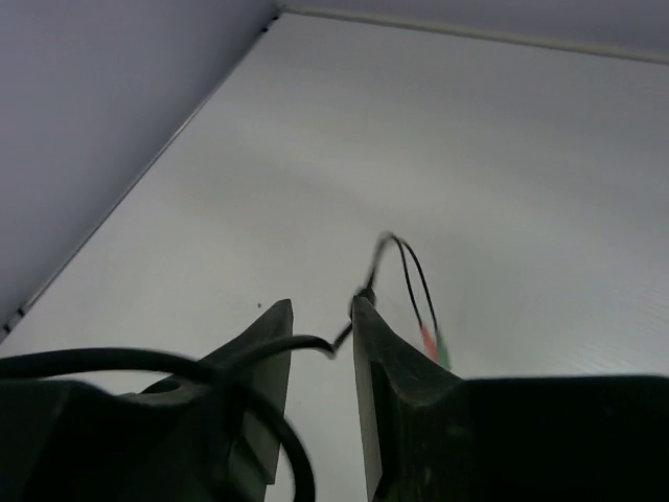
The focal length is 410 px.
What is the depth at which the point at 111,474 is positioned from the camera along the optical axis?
0.038 metres

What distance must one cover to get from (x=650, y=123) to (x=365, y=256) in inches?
10.71

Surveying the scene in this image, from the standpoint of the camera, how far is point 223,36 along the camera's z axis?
0.686m

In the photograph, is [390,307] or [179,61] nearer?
[390,307]

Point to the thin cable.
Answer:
[315,342]

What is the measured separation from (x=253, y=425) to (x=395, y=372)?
3.0 centimetres

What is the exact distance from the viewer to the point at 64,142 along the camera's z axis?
0.596 m

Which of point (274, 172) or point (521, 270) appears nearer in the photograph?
point (521, 270)

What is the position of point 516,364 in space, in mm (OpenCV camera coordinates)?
(134, 82, 306)

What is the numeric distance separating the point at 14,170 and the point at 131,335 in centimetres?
31.0

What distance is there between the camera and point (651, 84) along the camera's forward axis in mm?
366

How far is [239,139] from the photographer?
57.3 cm

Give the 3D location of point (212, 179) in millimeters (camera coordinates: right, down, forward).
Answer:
(-167, -101, 557)

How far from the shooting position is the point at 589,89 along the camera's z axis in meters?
0.389

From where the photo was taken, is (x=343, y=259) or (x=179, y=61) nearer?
(x=343, y=259)

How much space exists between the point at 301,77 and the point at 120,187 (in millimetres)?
349

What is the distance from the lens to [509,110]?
1.361ft

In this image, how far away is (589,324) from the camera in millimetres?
299
